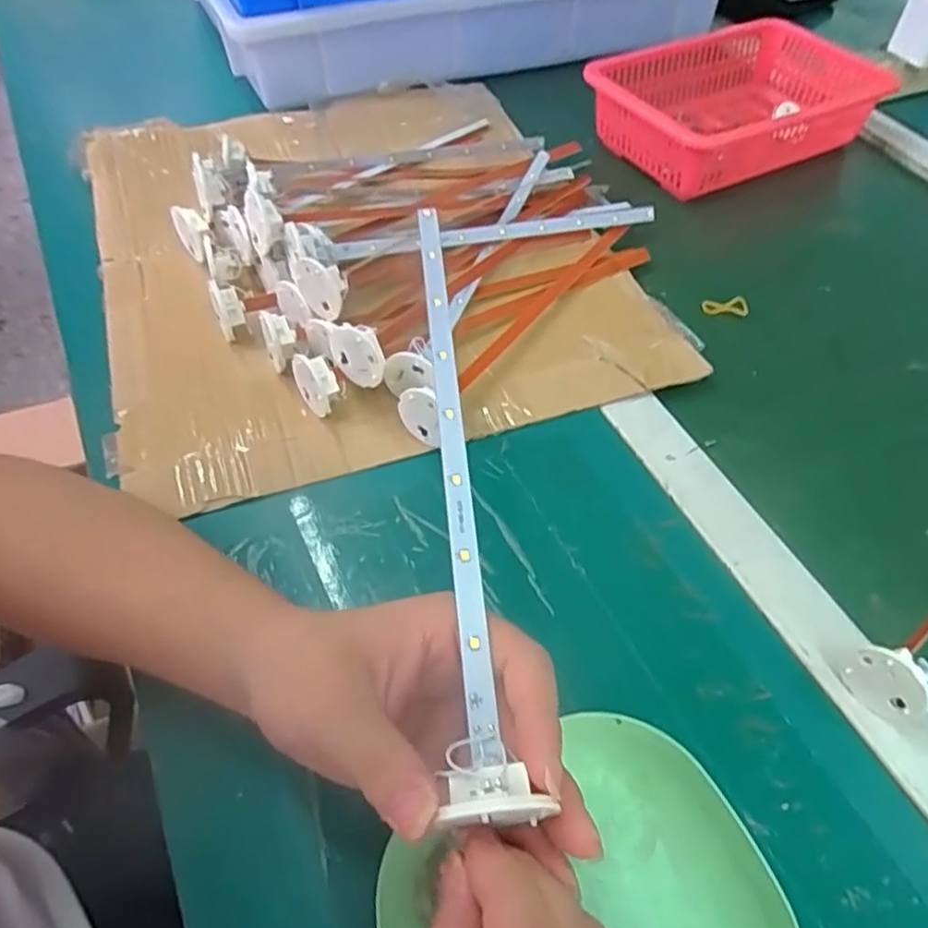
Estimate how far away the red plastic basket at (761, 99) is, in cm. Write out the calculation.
Edge pixels: (601, 142), (890, 69)
Actual span ~ 27.9 cm
Span in pixels = sqrt((890 - 601)**2 + (142 - 69)**2) = 298 px
Focal length ~ 670 px
Depth = focal length * actual span / span in pixels = 670 * 27.9 / 298 = 62.7 cm
